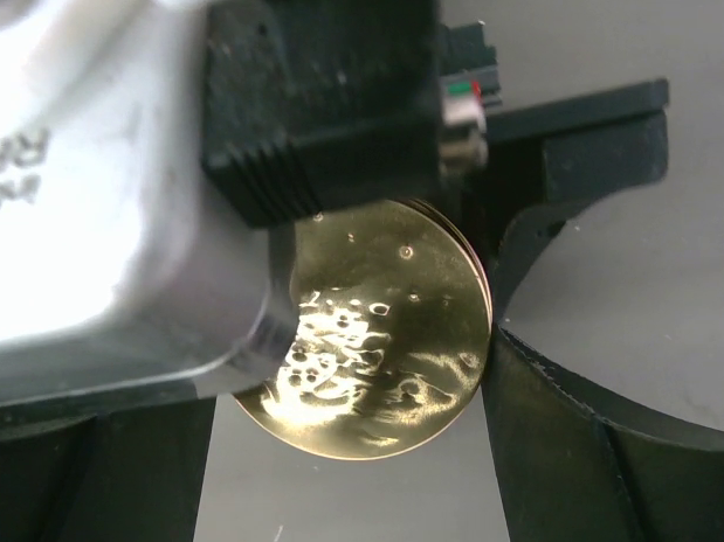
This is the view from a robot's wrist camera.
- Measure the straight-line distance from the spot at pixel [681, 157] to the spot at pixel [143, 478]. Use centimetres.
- 20.1 cm
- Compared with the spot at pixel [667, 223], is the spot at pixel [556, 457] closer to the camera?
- Yes
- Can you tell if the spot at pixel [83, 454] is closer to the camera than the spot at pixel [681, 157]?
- Yes
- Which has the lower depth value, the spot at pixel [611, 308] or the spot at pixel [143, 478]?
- The spot at pixel [143, 478]
